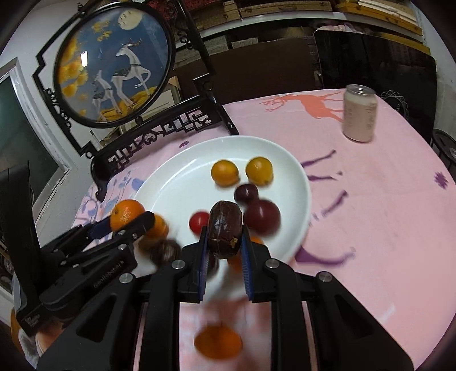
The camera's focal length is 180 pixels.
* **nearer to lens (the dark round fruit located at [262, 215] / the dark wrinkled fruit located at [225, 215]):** the dark wrinkled fruit
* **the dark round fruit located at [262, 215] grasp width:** 3.8 cm
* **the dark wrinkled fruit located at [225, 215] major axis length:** 4.6 cm
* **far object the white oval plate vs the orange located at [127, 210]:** the white oval plate
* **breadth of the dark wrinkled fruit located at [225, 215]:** 2.5 cm
